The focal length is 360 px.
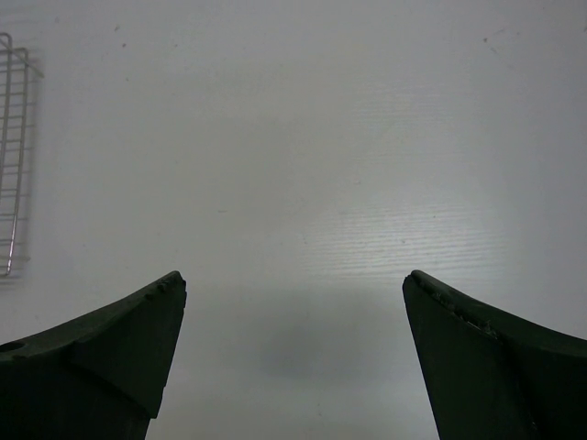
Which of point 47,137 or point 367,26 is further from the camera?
point 47,137

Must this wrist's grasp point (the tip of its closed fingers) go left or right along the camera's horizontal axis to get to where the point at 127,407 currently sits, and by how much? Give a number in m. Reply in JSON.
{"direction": "left", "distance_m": 0.044}

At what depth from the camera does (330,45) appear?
40.0 centimetres

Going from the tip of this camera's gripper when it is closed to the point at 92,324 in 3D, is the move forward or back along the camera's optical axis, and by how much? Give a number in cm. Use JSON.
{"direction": "back", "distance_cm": 5.9}

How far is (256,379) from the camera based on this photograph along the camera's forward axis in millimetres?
366

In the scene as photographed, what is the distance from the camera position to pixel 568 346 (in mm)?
71

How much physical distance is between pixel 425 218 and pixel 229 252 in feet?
0.674

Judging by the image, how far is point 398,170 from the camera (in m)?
0.371

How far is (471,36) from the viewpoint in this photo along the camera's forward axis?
37.7cm

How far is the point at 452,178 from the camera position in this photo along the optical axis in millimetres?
362

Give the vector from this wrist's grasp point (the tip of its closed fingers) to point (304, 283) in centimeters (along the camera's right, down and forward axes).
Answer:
(0.8, 4.0, 22.3)

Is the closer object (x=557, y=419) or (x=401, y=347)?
(x=557, y=419)

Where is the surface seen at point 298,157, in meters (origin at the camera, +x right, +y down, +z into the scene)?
(0.001, -0.070, 0.389)

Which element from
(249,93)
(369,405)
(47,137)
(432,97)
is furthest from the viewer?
(47,137)

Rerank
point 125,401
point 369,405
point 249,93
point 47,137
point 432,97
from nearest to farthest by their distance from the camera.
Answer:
point 125,401, point 369,405, point 432,97, point 249,93, point 47,137

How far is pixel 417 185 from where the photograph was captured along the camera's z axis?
0.366m

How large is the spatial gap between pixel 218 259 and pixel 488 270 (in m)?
0.272

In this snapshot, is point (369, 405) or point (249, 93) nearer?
point (369, 405)

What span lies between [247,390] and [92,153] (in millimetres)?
326

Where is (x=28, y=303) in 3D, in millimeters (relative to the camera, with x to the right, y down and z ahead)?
(-315, 95, 417)

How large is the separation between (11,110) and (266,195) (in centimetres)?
35.7

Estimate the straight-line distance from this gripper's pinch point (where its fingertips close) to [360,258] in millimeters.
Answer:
227

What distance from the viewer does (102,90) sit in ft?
1.439

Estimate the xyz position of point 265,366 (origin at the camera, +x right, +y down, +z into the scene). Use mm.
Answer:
(-33, 146, 366)

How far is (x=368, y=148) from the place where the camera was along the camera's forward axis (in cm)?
37.9

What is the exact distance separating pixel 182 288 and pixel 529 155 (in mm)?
358

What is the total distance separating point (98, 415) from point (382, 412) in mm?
321
